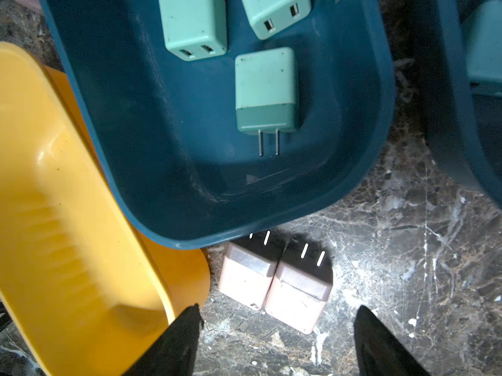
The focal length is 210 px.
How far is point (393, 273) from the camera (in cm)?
16.2
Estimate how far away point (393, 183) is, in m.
0.153
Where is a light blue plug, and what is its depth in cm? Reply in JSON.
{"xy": [194, 21], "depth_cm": 14.5}
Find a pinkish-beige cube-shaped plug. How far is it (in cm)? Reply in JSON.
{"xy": [253, 253], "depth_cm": 16.0}
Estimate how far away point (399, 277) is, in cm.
16.1
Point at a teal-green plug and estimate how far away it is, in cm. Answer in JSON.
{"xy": [266, 70], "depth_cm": 13.6}
